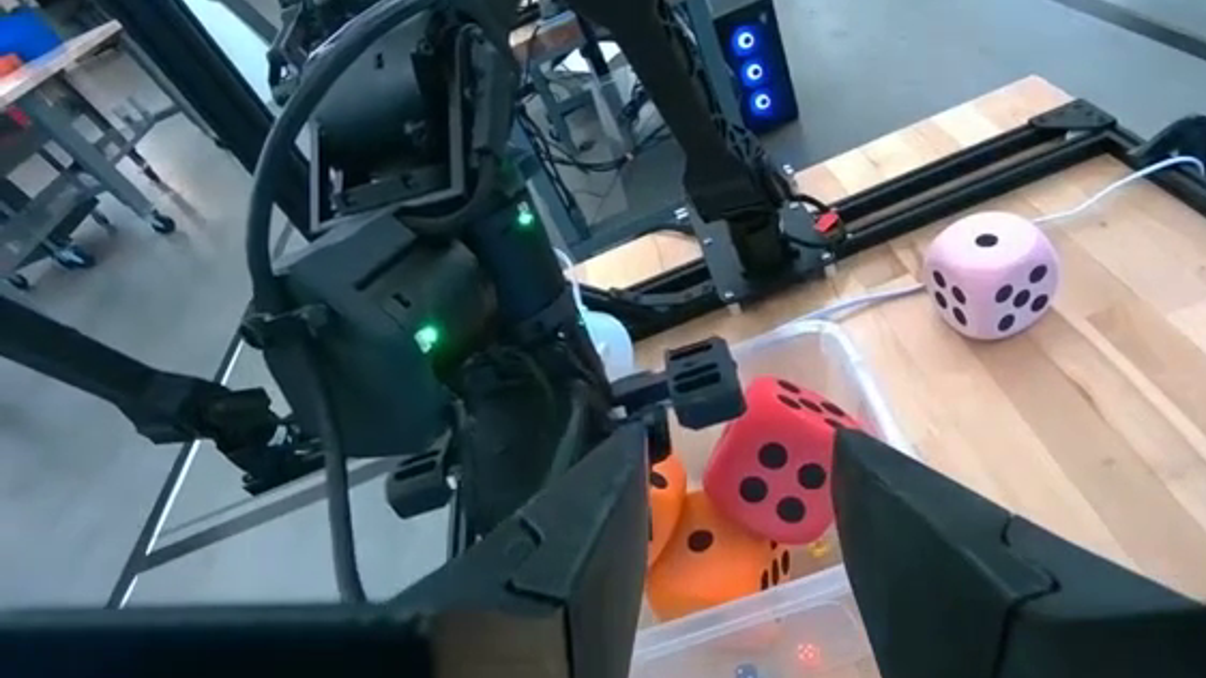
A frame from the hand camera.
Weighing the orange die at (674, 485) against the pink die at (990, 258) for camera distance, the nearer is the orange die.
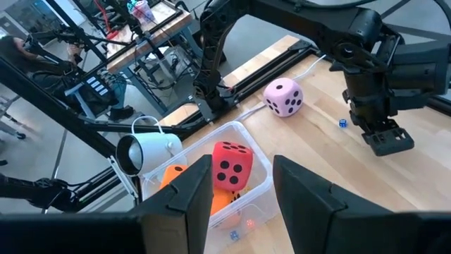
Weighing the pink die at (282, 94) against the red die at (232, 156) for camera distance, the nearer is the red die.
